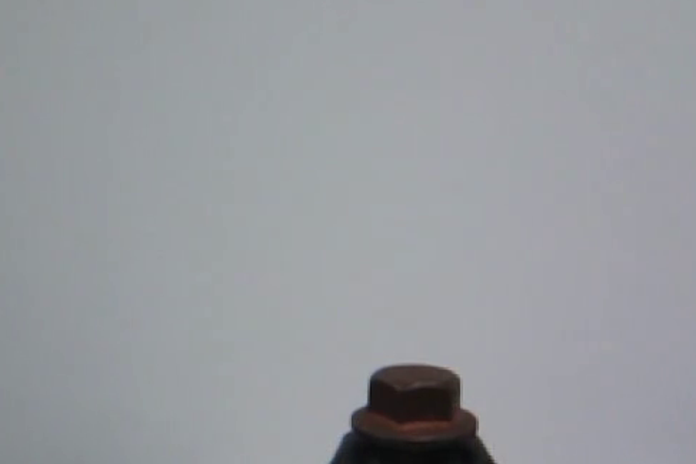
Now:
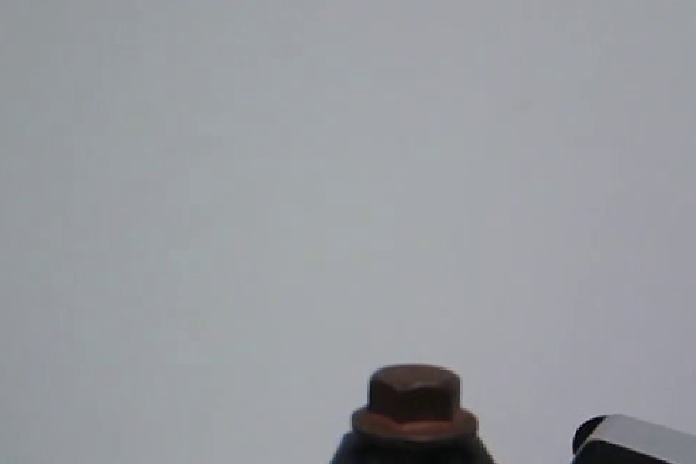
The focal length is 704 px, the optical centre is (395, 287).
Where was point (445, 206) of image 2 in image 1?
[535, 151]
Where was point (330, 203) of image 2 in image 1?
[417, 148]
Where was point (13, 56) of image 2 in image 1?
[109, 0]
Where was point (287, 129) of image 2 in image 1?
[376, 71]
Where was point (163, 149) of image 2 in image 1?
[252, 92]
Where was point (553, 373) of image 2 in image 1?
[643, 325]
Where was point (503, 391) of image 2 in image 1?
[589, 343]
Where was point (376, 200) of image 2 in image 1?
[464, 145]
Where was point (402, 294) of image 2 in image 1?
[487, 242]
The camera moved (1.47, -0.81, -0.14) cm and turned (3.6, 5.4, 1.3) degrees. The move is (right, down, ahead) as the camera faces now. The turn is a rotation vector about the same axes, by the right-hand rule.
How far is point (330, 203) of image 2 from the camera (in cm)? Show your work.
Same point in image 1: (417, 148)
Lens distortion: small
Corrected for the turn = (417, 148) rotated by (-3.6, -5.4, -1.3) degrees = (348, 194)
Parallax in x = 348 − 330 = 18 px
Pixels from centre = 348 − 395 = -47 px
Depth = (focal length × move right − pixels from centre × move ahead) / parallax = (704 × 1.47 − (-47) × (-0.14)) / 18 = (1034.88 − 6.58) / 18 = 1028.3 / 18 = 57.1 cm
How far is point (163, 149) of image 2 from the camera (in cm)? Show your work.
Same point in image 1: (252, 92)
Lens distortion: small
Corrected for the turn = (252, 92) rotated by (-3.6, -5.4, -1.3) degrees = (180, 139)
Parallax in x = 180 − 163 = 17 px
Pixels from centre = 180 − 395 = -215 px
Depth = (focal length × move right − pixels from centre × move ahead) / parallax = (704 × 1.47 − (-215) × (-0.14)) / 17 = (1034.88 − 30.1) / 17 = 1004.78 / 17 = 59.1 cm
